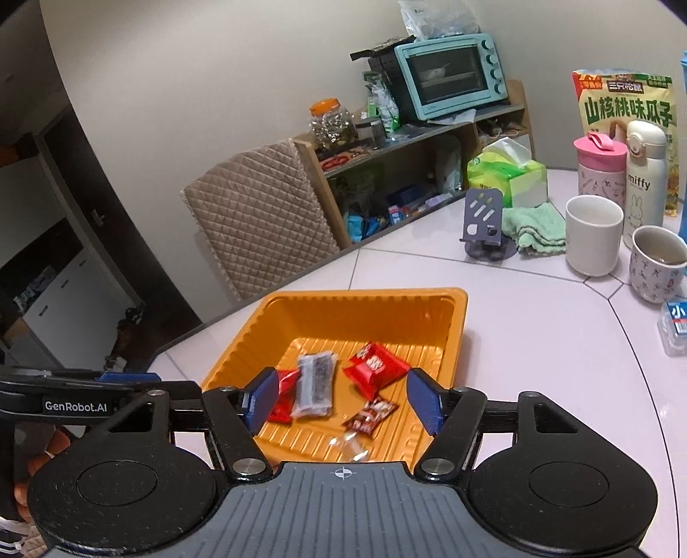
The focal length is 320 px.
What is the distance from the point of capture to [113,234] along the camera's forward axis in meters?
2.419

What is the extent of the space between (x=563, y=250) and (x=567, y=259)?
2.0 centimetres

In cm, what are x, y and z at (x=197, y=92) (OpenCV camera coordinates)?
(-57.1, -79.8, 97.3)

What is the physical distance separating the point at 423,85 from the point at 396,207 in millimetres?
484

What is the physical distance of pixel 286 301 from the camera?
0.436 metres

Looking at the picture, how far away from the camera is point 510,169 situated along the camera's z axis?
0.457 metres

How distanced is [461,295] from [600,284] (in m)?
0.216

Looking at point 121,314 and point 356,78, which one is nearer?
point 356,78

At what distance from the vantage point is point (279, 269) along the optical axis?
1179 millimetres

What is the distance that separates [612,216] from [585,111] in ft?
0.700

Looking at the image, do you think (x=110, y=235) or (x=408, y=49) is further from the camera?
(x=110, y=235)

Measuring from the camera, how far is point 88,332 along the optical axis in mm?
1953

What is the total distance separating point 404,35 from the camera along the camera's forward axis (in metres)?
1.031

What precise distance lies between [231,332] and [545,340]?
47.9 centimetres

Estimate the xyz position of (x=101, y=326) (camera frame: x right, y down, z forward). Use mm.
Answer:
(-2062, 247, 2156)

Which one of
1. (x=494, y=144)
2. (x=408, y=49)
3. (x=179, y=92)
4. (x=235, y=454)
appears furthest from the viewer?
(x=179, y=92)

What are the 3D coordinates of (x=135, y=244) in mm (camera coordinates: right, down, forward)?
(-1935, -490, 2516)

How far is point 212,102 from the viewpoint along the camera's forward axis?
1.013m

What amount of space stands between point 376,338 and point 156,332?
2.416m

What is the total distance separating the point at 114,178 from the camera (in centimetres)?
102.1

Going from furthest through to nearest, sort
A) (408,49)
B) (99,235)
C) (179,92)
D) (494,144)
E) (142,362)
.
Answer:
(99,235)
(142,362)
(179,92)
(408,49)
(494,144)

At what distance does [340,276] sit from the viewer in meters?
0.547

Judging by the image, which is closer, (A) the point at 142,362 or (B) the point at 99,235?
(A) the point at 142,362
